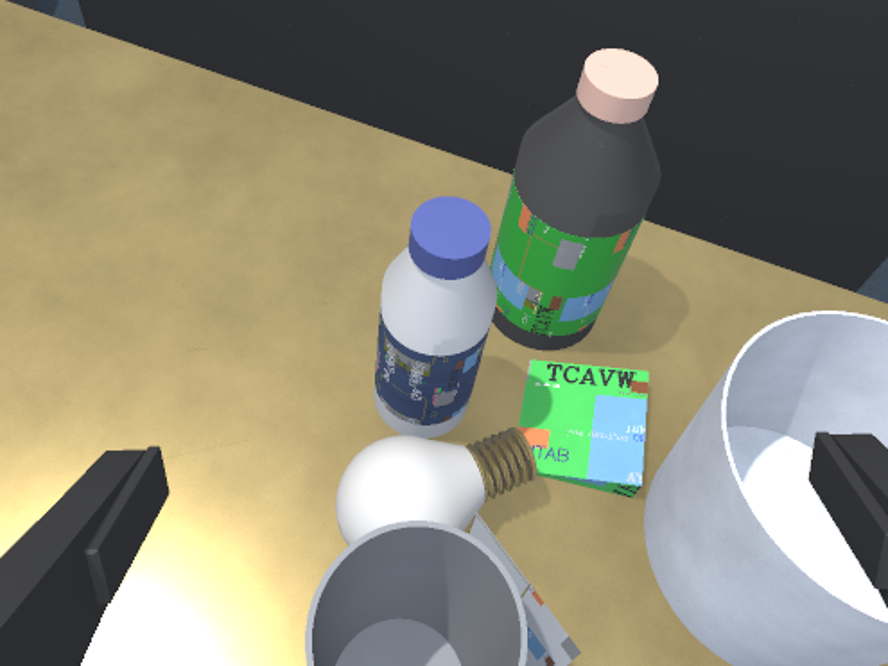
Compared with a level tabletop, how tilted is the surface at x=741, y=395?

88 degrees.

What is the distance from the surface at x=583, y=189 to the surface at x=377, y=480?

14.5 cm.

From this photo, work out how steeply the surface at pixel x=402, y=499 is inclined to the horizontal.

18 degrees.

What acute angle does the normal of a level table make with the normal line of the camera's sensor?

32 degrees.

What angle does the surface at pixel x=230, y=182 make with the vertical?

90 degrees.

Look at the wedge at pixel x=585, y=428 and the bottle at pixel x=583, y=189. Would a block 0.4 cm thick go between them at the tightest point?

Yes.

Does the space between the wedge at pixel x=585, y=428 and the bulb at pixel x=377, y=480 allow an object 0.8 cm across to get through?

Yes.

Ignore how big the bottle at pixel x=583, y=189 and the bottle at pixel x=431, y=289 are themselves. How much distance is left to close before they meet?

3.3 cm.

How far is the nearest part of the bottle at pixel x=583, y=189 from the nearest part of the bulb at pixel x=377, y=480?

6.3 cm.

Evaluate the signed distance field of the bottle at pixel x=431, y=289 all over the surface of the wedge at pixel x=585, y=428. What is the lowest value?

2.7 cm.

